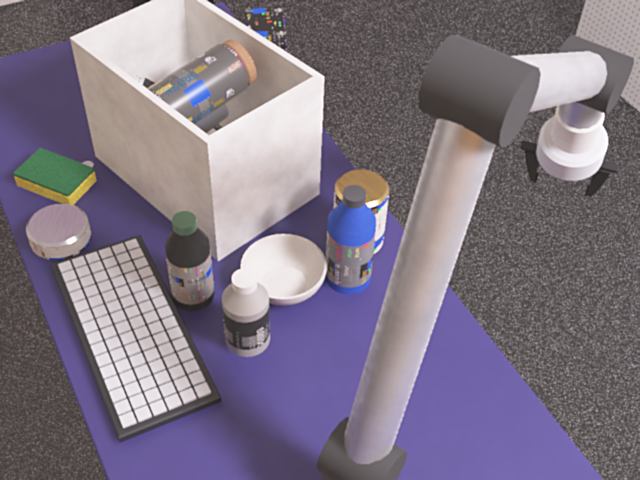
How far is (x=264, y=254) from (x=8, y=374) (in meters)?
1.230

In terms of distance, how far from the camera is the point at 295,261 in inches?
47.88

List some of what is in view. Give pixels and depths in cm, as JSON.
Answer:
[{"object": "bottle", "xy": [246, 314], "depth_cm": 105.4}, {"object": "bowl", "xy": [286, 267], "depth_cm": 121.6}]

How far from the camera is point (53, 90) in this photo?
4.841 feet

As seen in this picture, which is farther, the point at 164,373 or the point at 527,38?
the point at 527,38

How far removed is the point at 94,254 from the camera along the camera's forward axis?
1.205 meters

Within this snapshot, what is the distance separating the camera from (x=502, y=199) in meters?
2.645

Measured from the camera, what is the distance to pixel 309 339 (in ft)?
3.736

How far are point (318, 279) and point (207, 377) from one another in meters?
0.209

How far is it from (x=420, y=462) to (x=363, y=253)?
277 mm

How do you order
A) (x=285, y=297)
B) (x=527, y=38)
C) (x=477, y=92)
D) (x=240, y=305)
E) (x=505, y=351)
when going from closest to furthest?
(x=477, y=92) < (x=240, y=305) < (x=285, y=297) < (x=505, y=351) < (x=527, y=38)

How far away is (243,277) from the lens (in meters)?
1.047

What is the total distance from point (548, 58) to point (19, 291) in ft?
6.211

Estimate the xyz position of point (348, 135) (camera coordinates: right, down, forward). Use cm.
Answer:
(9.3, -34.1, 282.7)

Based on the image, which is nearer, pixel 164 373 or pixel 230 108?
pixel 164 373

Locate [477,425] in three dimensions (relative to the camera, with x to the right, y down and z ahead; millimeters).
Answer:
(192, 226, 1059)

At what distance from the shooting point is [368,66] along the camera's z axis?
3.084 meters

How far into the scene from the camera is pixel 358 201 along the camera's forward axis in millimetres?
1085
